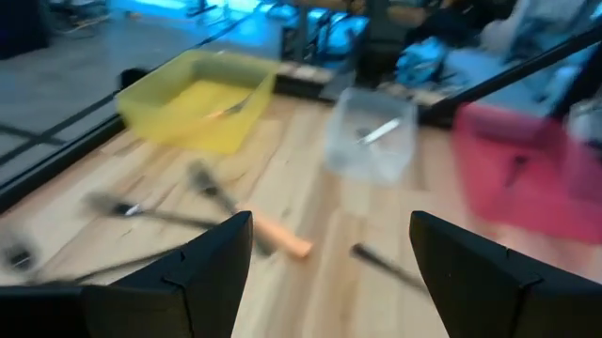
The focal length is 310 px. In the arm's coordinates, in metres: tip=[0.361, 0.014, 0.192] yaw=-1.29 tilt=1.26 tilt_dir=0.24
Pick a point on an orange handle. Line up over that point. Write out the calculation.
Orange handle: pixel (277, 234)
Going straight down, the gripper lands: below the picture
Gap right in the picture ≈ -0.019 m
Gap up in the picture ≈ 0.155 m
Picture right, in the arm's axes = (cos(yaw), sin(yaw)) = (cos(-1.29), sin(-1.29)) = (0.277, -0.961)
Picture up, in the arm's axes = (-sin(yaw), cos(yaw)) = (0.961, 0.277)
Move = gap right · picture right + gap up · picture up = -0.019 · (0.277, -0.961) + 0.155 · (0.961, 0.277) = (0.144, 0.061) m
Goal = tip + move = (0.361, 0.014) + (0.144, 0.061) = (0.505, 0.075) m
Distance to move = √(0.144² + 0.061²) = 0.156 m
Lined up to begin with (within 0.02 m)? 0.156 ≥ 0.02, so no
